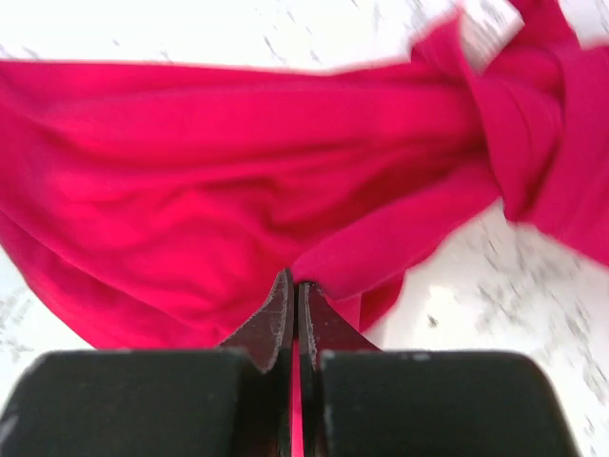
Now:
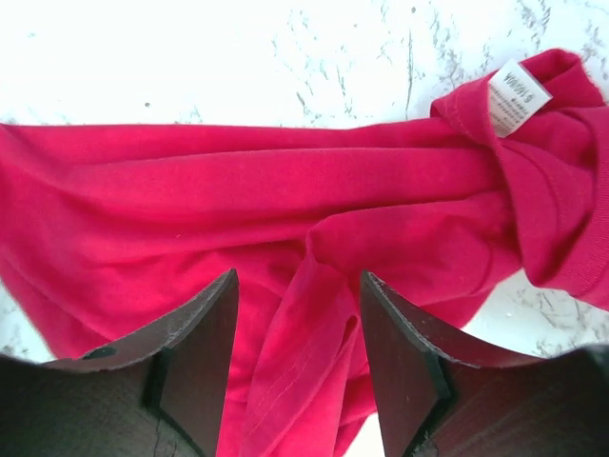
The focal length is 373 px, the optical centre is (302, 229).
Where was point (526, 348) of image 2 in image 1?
[469, 291]
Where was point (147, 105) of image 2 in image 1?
[116, 43]
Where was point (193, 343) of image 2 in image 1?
on the gripper
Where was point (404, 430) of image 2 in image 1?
on the gripper
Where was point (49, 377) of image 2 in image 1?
on the gripper
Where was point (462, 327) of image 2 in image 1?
[409, 268]
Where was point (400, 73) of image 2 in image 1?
[364, 19]
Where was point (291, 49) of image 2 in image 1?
out of view
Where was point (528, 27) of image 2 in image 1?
out of view
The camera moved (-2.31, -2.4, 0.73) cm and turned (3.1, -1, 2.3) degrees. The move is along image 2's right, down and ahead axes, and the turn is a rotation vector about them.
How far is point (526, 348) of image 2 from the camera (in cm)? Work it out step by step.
In image 1: (469, 291)
Lens distortion: small
With the camera's turn undone = (469, 291) rotated by (-3.1, 1, -2.3) degrees = (481, 305)
Disparity in x = 481 − 526 = -45 px
Pixels from centre = 481 − 302 = 179 px
Depth = (focal length × move right − pixels from centre × move ahead) ÷ disparity = (373 × (-2.31) − 179 × 0.73) ÷ (-45) = (-861.63 − 130.67) ÷ (-45) = -992.3 ÷ (-45) = 22.1 cm
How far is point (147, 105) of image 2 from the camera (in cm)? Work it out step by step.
In image 1: (116, 43)
Lens distortion: small
With the camera's turn undone = (116, 43) rotated by (-3.1, 1, -2.3) degrees = (122, 76)
Disparity in y = 76 − 105 = -29 px
Pixels from centre = 76 − 229 = -153 px
Depth = (focal length × move down − pixels from centre × move ahead) ÷ disparity = (373 × (-2.4) − (-153) × 0.73) ÷ (-29) = (-895.2 − (-111.69)) ÷ (-29) = -783.51 ÷ (-29) = 27.0 cm
